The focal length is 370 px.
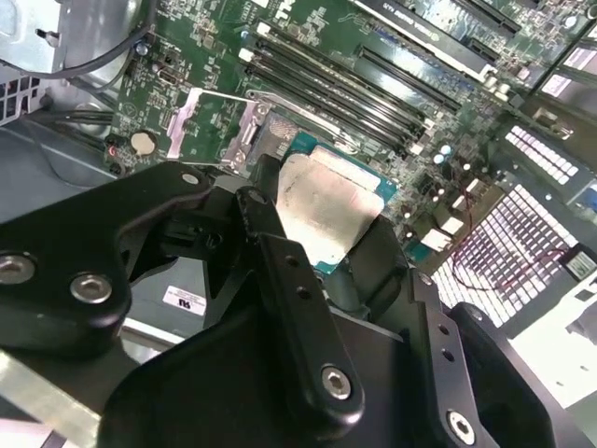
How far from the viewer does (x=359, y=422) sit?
0.067m

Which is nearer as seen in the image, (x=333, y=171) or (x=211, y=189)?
(x=211, y=189)

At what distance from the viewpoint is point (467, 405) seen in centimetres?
7.5

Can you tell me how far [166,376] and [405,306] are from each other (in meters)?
0.074

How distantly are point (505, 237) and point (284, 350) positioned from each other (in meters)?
0.258

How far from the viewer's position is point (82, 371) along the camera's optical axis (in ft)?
0.195

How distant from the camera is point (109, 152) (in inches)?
12.10

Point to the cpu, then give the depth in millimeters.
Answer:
(326, 210), 149 millimeters

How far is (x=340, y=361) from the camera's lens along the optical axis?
0.223 ft

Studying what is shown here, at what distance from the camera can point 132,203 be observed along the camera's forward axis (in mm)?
87

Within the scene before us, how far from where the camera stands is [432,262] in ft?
1.122

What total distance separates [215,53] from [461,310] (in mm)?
252

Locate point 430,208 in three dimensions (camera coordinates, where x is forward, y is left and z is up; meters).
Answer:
(0.342, -0.124, 0.012)

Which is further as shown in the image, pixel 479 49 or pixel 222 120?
pixel 222 120

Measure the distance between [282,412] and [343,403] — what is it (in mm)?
11

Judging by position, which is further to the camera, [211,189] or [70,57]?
[70,57]

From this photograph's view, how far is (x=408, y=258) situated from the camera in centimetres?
37.1

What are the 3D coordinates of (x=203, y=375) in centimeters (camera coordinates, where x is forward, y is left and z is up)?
(6.3, 1.6, -2.6)
